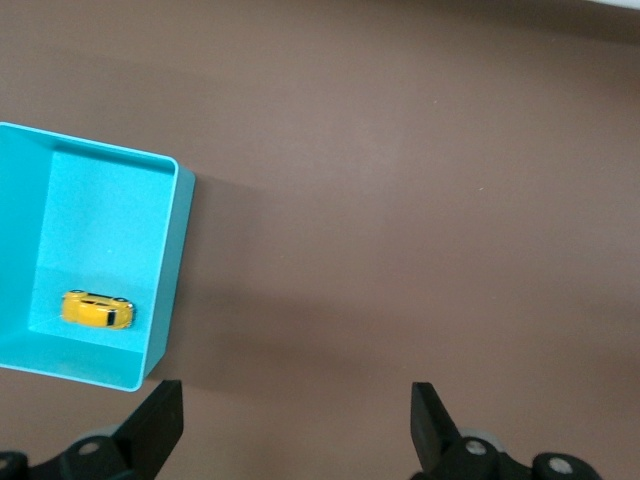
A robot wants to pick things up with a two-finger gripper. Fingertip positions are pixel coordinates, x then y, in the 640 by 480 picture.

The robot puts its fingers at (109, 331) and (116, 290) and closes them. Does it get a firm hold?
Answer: Yes

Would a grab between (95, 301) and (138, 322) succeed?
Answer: No

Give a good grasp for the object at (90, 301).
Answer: [[91, 327], [100, 286]]

